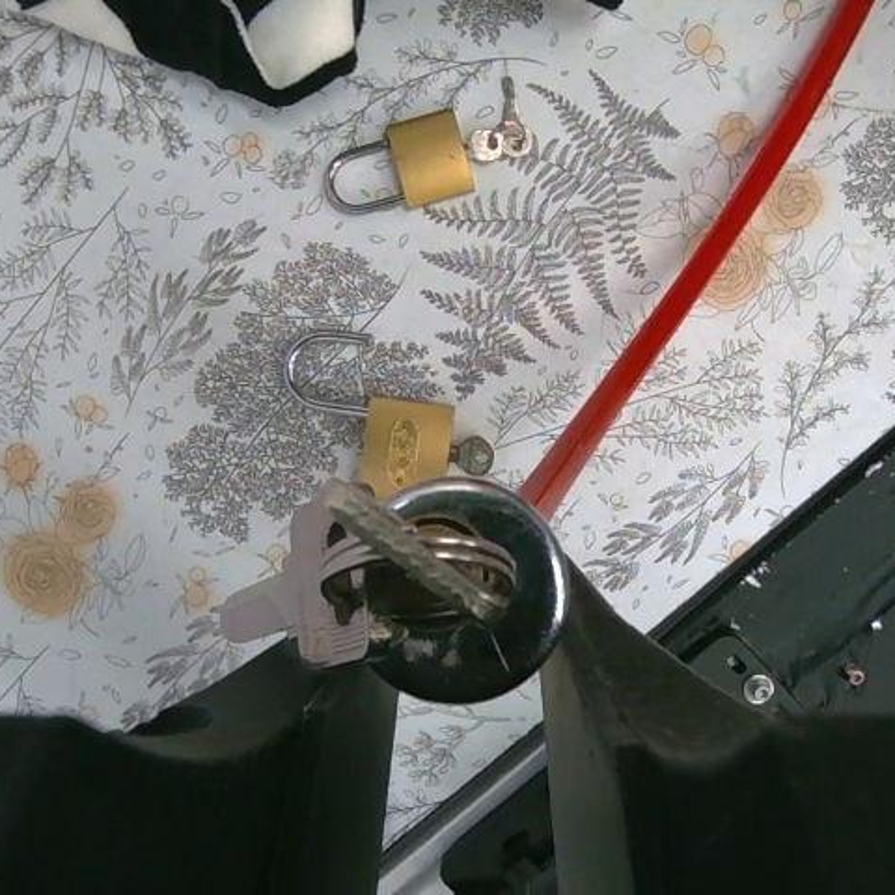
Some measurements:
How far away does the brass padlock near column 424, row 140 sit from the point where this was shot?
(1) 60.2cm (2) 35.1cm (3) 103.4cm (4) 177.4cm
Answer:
(2)
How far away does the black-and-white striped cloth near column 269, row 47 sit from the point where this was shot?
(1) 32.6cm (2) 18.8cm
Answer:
(1)
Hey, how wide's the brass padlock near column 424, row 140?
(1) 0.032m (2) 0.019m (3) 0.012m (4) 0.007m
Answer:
(1)
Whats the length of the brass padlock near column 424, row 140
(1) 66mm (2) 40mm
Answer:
(1)
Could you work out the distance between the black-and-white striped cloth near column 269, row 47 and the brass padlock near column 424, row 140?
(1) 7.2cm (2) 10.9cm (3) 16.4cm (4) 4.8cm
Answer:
(1)
